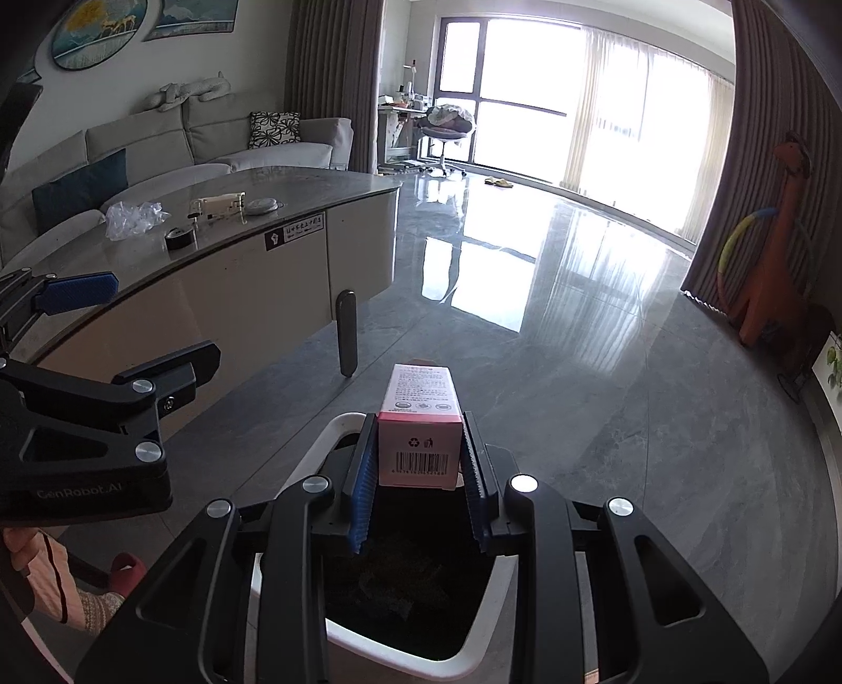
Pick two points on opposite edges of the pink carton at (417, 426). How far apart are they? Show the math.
Real span ~ 2.7 cm
Endpoints: (379, 425), (462, 428)
Span in pixels = sqrt((462 - 379)**2 + (428 - 425)**2) = 83 px
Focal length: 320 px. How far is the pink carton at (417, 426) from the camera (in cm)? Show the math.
Distance from the camera = focal length * real span / span in pixels = 320 * 2.7 / 83 = 10.4 cm
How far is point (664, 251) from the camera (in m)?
2.152
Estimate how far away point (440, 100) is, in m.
3.243
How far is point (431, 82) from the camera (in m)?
3.055
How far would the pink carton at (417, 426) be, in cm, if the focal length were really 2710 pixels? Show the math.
Distance from the camera = focal length * real span / span in pixels = 2710 * 2.7 / 83 = 88.2 cm
